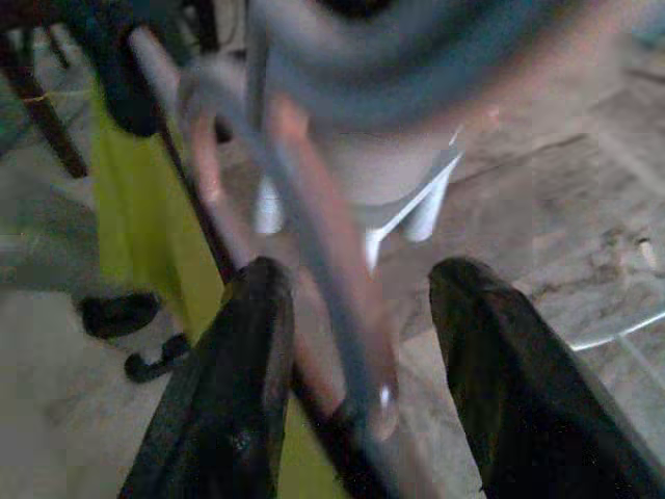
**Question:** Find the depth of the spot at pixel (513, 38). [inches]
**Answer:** The camera is 2.4 inches from the spot at pixel (513, 38).

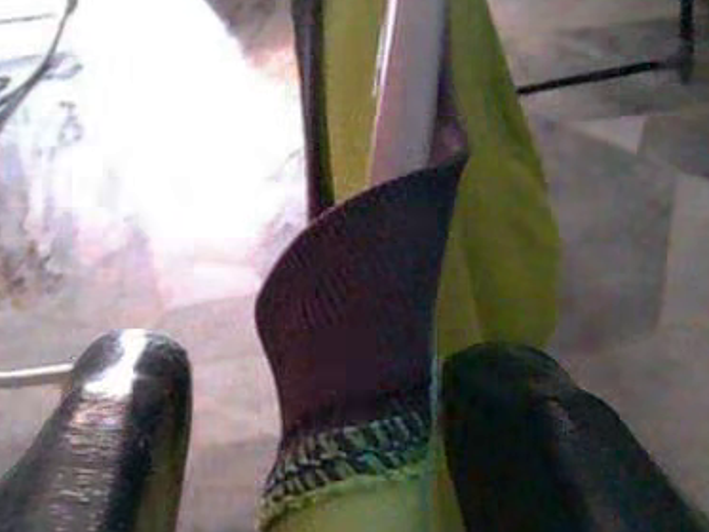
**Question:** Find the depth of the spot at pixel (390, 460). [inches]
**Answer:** The camera is 2.9 inches from the spot at pixel (390, 460).

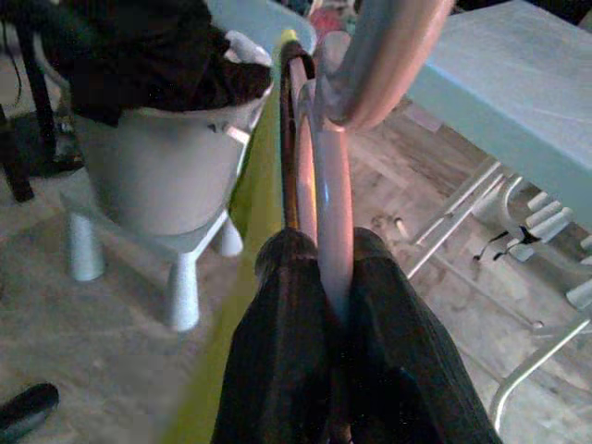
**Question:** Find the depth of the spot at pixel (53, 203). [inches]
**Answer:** The camera is 40.3 inches from the spot at pixel (53, 203).

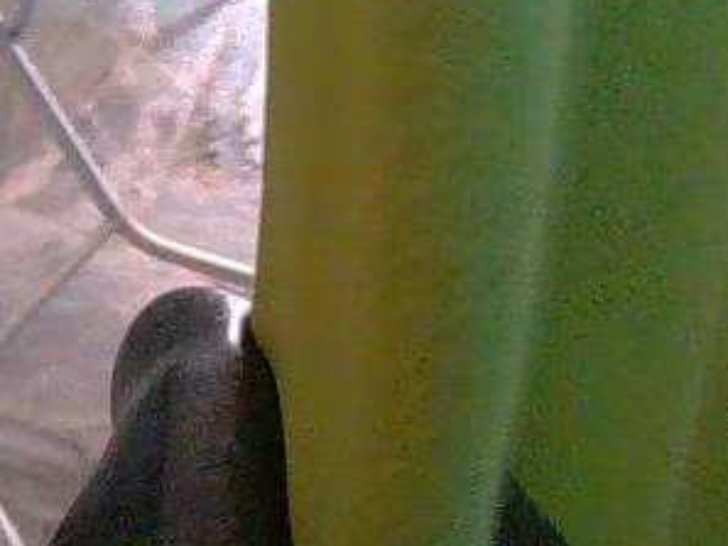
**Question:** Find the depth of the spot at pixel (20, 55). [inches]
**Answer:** The camera is 41.0 inches from the spot at pixel (20, 55).

